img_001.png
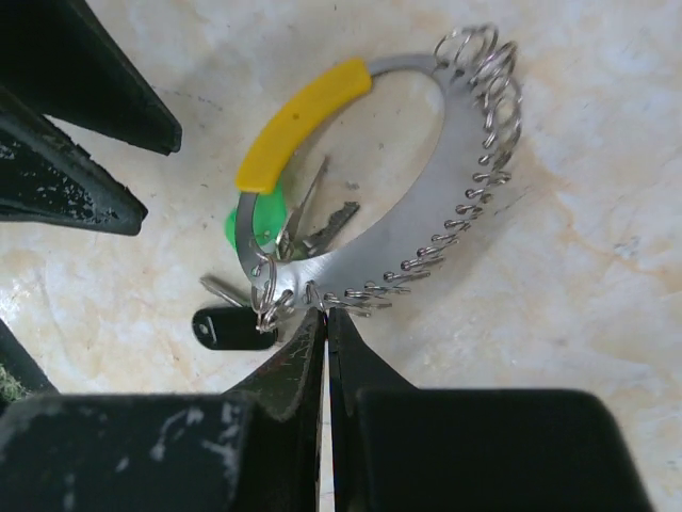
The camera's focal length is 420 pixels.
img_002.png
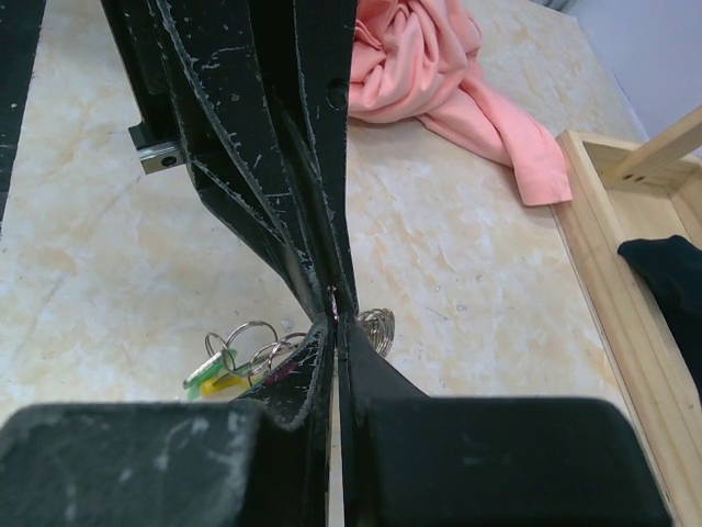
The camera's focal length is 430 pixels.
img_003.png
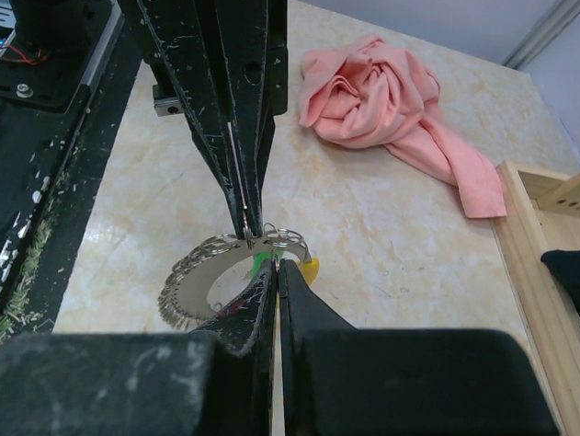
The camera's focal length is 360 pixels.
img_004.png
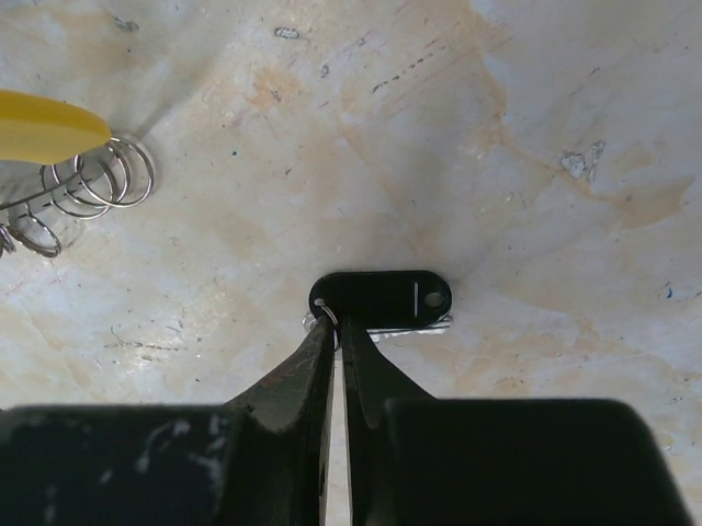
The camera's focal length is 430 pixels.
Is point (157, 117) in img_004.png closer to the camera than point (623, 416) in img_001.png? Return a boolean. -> True
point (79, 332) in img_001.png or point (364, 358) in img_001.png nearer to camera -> Point (364, 358) in img_001.png.
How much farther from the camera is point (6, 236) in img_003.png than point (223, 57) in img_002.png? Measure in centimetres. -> 17.8 cm.
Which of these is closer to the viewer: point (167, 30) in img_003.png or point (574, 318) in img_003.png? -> Point (167, 30) in img_003.png.
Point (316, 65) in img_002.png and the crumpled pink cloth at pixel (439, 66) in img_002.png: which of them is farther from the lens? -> The crumpled pink cloth at pixel (439, 66) in img_002.png.
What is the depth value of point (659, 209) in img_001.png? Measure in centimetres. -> Approx. 18.5 cm.
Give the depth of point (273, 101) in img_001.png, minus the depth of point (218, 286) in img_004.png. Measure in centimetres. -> 4.4 cm.
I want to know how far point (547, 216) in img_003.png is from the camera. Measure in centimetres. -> Approx. 50.0 cm.
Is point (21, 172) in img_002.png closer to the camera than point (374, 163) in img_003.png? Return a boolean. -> True
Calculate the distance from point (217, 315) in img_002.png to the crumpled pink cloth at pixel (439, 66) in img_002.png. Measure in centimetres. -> Approx. 28.7 cm.
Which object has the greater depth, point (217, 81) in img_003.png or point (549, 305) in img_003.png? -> Point (549, 305) in img_003.png.
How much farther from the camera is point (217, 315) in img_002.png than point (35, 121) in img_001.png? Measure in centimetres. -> 17.1 cm.
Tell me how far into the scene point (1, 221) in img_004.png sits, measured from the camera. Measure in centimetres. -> Approx. 14.8 cm.
